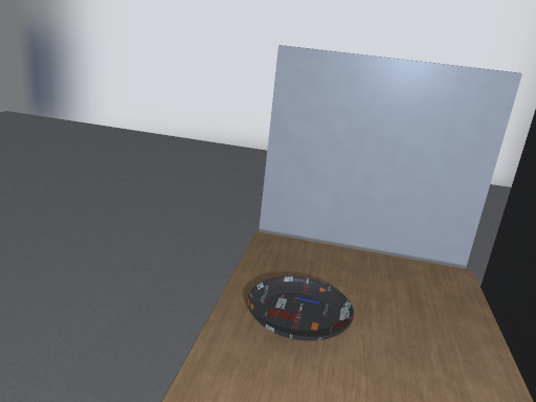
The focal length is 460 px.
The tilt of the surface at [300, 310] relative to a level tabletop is 0°.
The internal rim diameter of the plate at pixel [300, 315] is 9.4 inches.
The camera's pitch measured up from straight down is 69°.
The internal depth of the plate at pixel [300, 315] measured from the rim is 1.1 inches.
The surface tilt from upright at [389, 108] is 0°.
